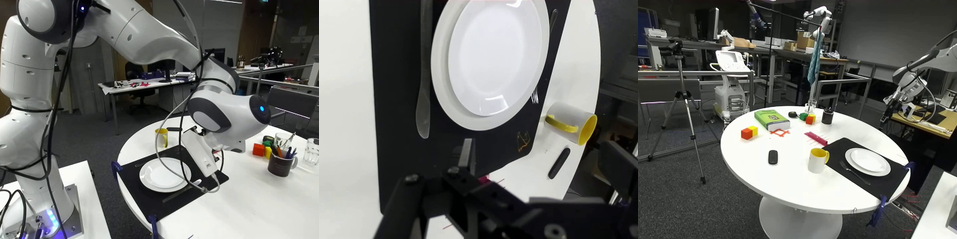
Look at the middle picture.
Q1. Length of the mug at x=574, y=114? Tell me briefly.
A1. I make the mug at x=574, y=114 about 12.6 cm.

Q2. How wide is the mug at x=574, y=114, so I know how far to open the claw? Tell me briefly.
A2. It's about 7.7 cm across.

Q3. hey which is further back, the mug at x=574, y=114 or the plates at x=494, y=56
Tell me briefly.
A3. Farther: the mug

